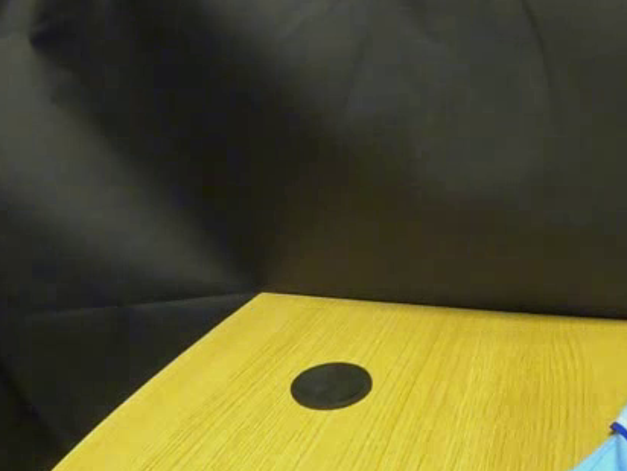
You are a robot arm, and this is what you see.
When pixel (x=458, y=247) and pixel (x=615, y=346) are compared by distance to the camera, the closer is pixel (x=615, y=346).
Pixel (x=617, y=107) lies at roughly 11.2 inches from the camera.
Seen from the camera, pixel (x=169, y=444) lies at a depth of 10.1 inches.
Relative to the camera, pixel (x=419, y=102) is deeper than pixel (x=203, y=406) by 2.3 inches.
From where the picture was taken, pixel (x=180, y=194) is about 18.0 inches away.
From pixel (x=180, y=194) to pixel (x=419, y=102) it is 9.4 inches.
